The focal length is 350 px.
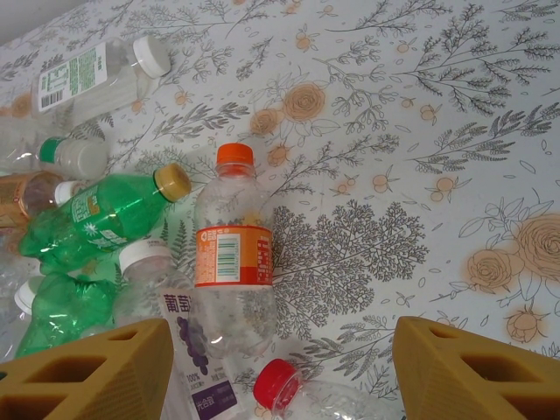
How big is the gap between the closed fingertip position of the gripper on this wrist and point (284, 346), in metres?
0.18

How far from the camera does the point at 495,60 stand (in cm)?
27.1

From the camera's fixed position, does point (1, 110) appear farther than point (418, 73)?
Yes

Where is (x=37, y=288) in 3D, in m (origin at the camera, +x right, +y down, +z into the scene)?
(-0.223, 0.072, 0.313)

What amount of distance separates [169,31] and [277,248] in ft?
0.97

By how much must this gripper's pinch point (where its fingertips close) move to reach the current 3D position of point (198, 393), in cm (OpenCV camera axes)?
(-5.4, 8.5, 12.8)

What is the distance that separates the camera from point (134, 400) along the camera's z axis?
0.237ft

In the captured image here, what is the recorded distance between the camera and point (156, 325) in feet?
0.28

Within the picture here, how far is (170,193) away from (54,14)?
40.2 centimetres

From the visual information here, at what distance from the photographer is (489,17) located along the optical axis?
11.08 inches

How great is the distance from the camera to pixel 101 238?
0.29 meters

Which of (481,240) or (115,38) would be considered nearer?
(481,240)

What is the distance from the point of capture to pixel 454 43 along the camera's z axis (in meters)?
0.28

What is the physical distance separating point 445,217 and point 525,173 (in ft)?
0.20

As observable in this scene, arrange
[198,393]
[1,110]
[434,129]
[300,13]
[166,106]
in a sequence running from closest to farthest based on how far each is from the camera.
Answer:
[198,393] → [434,129] → [300,13] → [166,106] → [1,110]

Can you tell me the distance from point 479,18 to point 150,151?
32.5cm

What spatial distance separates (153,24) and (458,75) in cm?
34.5

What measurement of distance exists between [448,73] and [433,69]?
1.3cm

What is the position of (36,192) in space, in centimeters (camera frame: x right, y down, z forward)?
(-23.6, -1.7, 32.9)

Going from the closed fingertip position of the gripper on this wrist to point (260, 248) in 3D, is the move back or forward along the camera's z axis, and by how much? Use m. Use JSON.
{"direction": "forward", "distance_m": 0.151}

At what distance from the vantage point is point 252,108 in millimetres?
333

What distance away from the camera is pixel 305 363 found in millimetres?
256

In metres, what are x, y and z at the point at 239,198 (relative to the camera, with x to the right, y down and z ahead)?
(-0.031, -0.008, 0.258)

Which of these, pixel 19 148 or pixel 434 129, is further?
pixel 19 148

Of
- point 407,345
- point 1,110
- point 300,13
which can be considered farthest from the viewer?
point 1,110

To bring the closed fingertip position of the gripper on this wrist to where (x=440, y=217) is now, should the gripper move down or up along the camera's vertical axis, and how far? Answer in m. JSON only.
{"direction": "up", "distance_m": 0.028}

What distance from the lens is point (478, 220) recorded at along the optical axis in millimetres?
245
